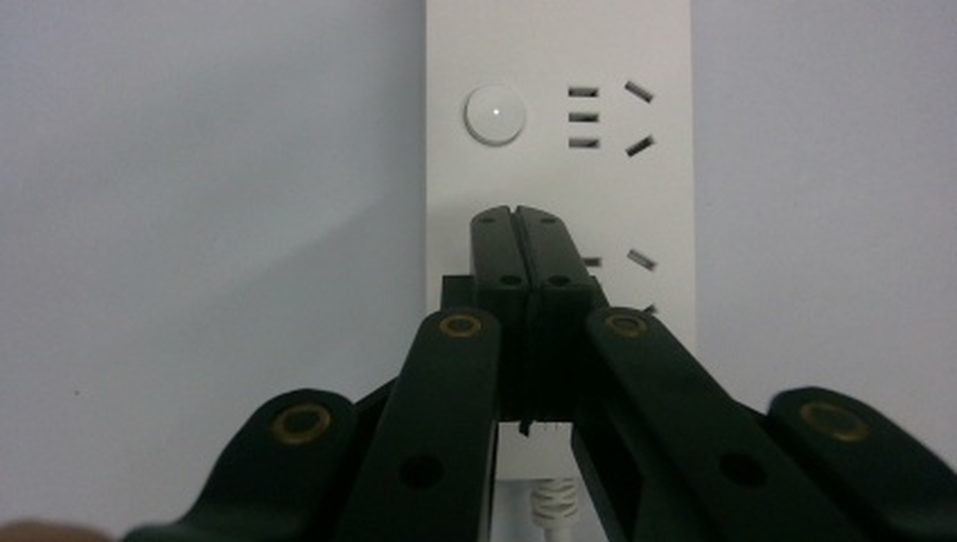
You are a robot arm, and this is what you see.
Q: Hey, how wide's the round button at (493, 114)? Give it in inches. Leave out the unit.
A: 0.6
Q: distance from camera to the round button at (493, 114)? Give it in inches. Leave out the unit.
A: 4.7
